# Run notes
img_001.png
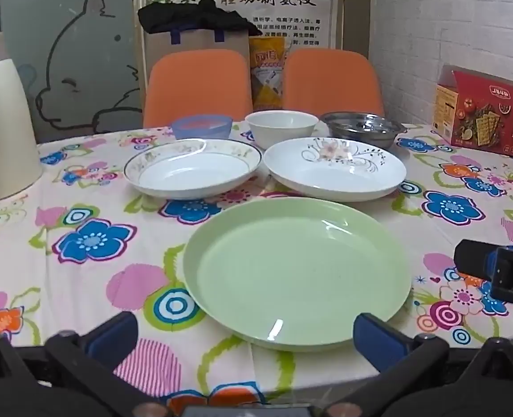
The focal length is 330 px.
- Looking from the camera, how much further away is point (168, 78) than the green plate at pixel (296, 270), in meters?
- 0.743 m more distance.
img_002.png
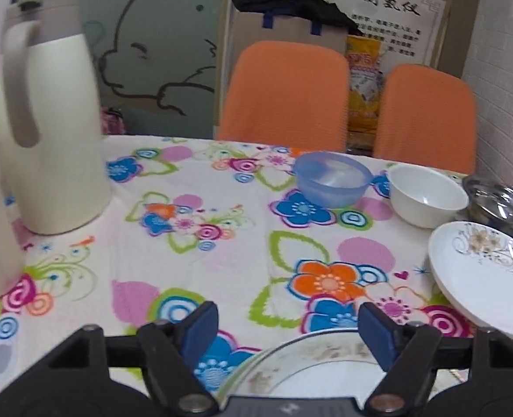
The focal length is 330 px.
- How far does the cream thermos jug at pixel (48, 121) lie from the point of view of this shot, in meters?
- Maybe 0.257 m.
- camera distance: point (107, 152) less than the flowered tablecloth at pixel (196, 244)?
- No
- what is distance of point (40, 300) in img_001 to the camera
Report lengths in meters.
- About 0.224 m.
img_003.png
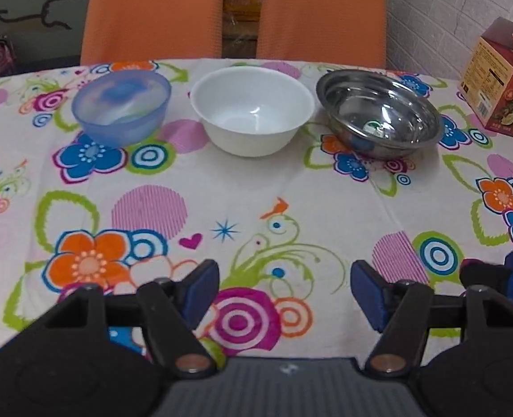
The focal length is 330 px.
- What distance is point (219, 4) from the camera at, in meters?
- Approximately 0.681 m.
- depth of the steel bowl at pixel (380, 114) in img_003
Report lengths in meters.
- The steel bowl at pixel (380, 114) in img_003 sits about 0.344 m away.
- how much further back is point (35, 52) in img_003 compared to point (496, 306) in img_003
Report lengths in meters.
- 1.064 m more distance.
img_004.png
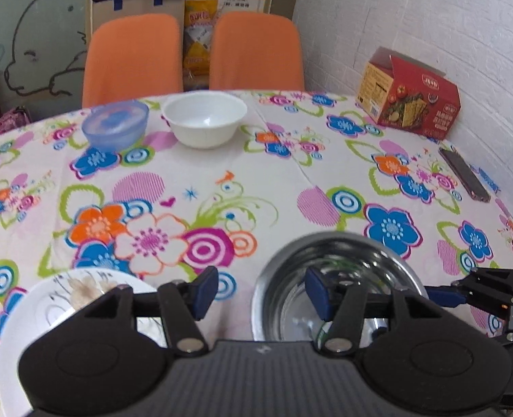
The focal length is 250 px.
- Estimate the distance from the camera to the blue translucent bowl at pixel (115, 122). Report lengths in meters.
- Roughly 0.323 m.
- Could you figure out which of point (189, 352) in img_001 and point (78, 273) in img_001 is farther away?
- Point (78, 273) in img_001 is deeper.
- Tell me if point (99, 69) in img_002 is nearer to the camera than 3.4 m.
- Yes
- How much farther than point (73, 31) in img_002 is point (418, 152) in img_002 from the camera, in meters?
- The gap is 0.661 m.
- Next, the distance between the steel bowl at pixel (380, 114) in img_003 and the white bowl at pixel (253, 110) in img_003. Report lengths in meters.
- About 0.143 m.
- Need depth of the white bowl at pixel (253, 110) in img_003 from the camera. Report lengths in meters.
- 0.339 m.
